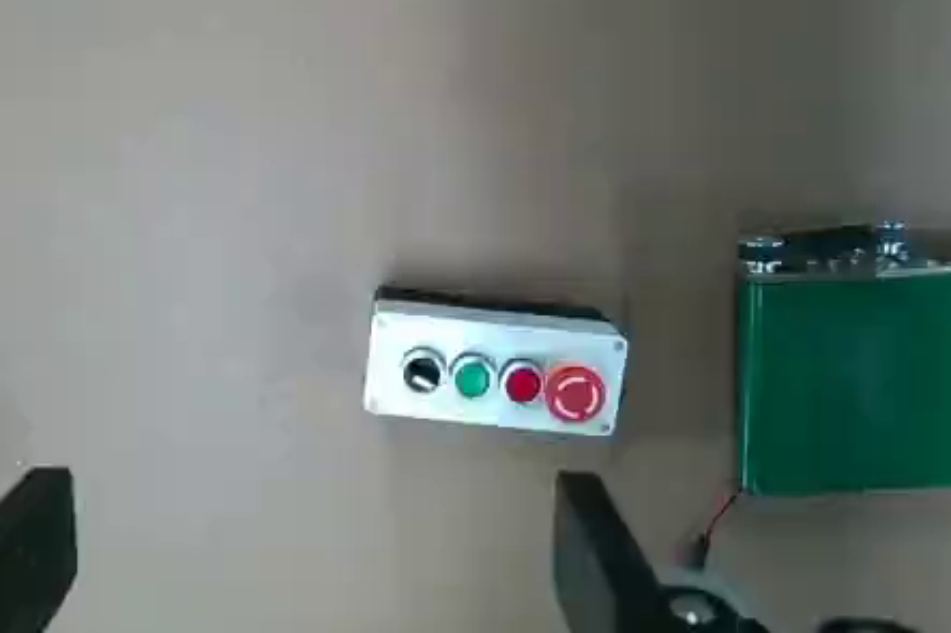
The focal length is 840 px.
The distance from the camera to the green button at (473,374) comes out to 546 mm.
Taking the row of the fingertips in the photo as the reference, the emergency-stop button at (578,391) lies above it.
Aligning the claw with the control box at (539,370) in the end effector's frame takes 117 mm right and 99 mm down.
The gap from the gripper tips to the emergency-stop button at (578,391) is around 412 mm.
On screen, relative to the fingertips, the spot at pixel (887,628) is lower.
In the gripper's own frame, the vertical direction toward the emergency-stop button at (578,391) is down.
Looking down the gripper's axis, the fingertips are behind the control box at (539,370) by 382 mm.
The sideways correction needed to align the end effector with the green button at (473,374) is 73 mm right.
